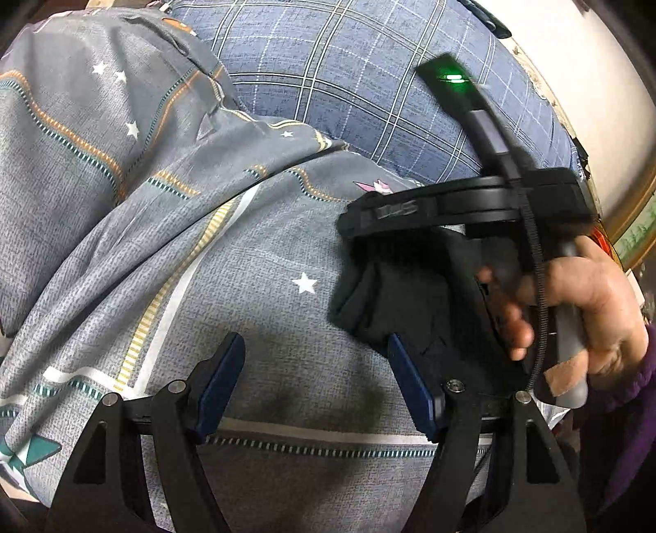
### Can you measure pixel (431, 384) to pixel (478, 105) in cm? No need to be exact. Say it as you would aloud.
Twelve centimetres

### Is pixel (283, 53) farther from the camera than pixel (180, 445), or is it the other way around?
Pixel (283, 53)

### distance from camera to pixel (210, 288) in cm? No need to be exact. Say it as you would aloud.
Thirteen centimetres

